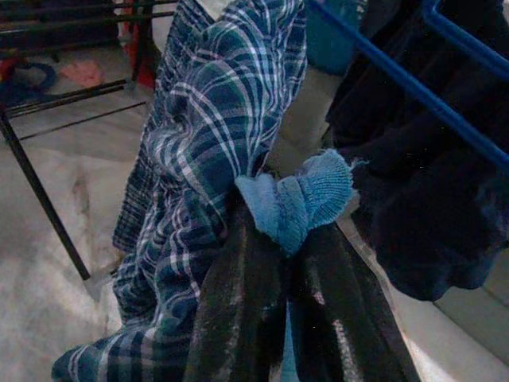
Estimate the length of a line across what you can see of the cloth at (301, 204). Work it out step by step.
True size ≈ 2.4 cm
Opposite edges: (253, 219), (352, 189)
Size in pixels = √((352 − 253)² + (219 − 189)²) = 103 px
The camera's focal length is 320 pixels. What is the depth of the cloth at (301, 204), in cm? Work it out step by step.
Distance = focal length × true size ÷ size in pixels = 320 × 2.4 ÷ 103 = 7.5 cm
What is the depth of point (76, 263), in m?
0.701
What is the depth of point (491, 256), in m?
0.350
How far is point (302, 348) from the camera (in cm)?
6.4
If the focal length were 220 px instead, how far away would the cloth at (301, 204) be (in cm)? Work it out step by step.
Distance = focal length × true size ÷ size in pixels = 220 × 2.4 ÷ 103 = 5.1 cm
